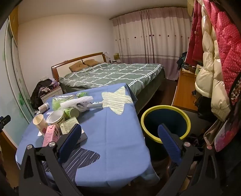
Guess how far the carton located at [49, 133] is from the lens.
Measured from the camera, the carton located at [49, 133] is 0.8 feet away.
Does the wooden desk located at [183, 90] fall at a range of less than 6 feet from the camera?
yep
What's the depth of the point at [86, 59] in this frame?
The camera sees the point at [86, 59] at a depth of 8.5 feet.
